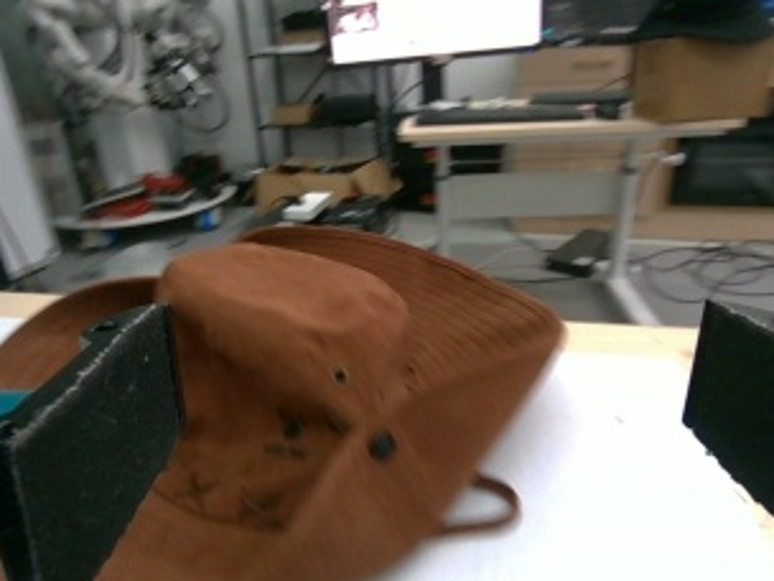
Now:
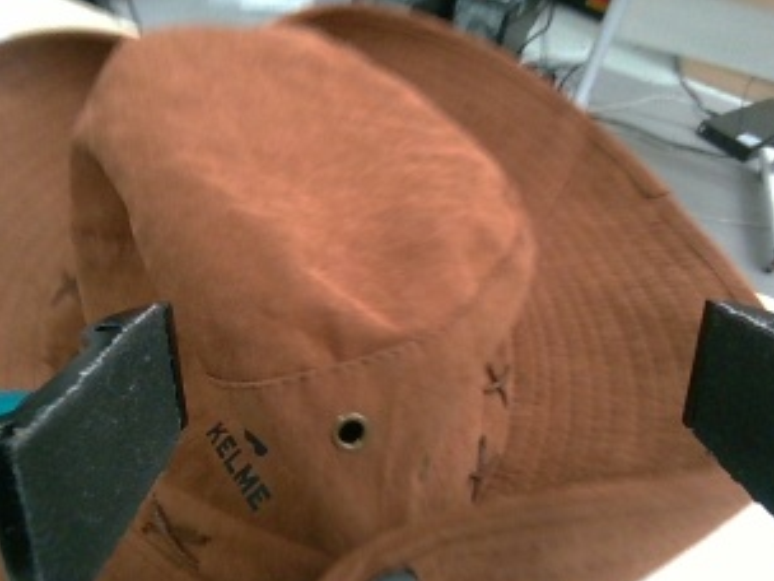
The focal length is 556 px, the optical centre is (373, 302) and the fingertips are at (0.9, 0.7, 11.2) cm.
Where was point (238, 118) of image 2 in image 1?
[235, 280]
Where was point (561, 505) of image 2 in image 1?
[449, 385]
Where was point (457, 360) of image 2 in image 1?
[379, 342]
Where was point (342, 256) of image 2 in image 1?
[310, 313]
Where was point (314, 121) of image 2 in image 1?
[271, 276]
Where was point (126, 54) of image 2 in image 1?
[177, 264]
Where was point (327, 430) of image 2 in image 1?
[329, 377]
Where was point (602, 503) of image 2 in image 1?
[465, 377]
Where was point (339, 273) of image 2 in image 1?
[312, 318]
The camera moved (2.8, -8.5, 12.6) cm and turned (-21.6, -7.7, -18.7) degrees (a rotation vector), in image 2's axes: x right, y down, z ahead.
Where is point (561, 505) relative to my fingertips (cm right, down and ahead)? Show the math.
Same point in image 1: (449, 385)
Lens distortion: small
Corrected for the turn = (449, 385) rotated by (21.6, 7.7, 18.7) degrees = (530, 209)
Shift in y = 209 - 505 = -296 px
Pixels from centre = 209 - 302 = -93 px
Depth = (focal length * move down - pixels from centre * move ahead) / shift = (556 * (-8.5) - (-93) * 12.6) / (-296) = (-4726 - (-1171.8)) / (-296) = -3554.2 / (-296) = 12.0 cm
Right of the camera = (x - centre x) * depth / focal length = (561 - 373) * 12.0 / 556 = 4.1 cm
Down from the camera = (y - centre y) * depth / focal length = (505 - 302) * 12.0 / 556 = 4.4 cm
From the fingertips = (right, down, depth) - fingertips = (4.1, 4.4, 12.0) - (0.9, 0.7, 11.2) = (3.2, 3.7, 0.8) cm
Is that point where the fingertips would close? no
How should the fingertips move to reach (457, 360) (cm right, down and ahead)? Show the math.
Same point in image 1: (379, 342)
Lens distortion: small
Corrected for the turn = (379, 342) rotated by (21.6, 7.7, 18.7) degrees = (477, 142)
Shift in y = 142 - 360 = -218 px
Pixels from centre = 142 - 302 = -160 px
Depth = (focal length * move down - pixels from centre * move ahead) / shift = (556 * (-8.5) - (-160) * 12.6) / (-218) = (-4726 - (-2016)) / (-218) = -2710 / (-218) = 12.4 cm
Right of the camera = (x - centre x) * depth / focal length = (457 - 373) * 12.4 / 556 = 1.9 cm
Down from the camera = (y - centre y) * depth / focal length = (360 - 302) * 12.4 / 556 = 1.3 cm
From the fingertips = (right, down, depth) - fingertips = (1.9, 1.3, 12.4) - (0.9, 0.7, 11.2) = (1.0, 0.6, 1.2) cm
Is that point where the fingertips would close? maybe
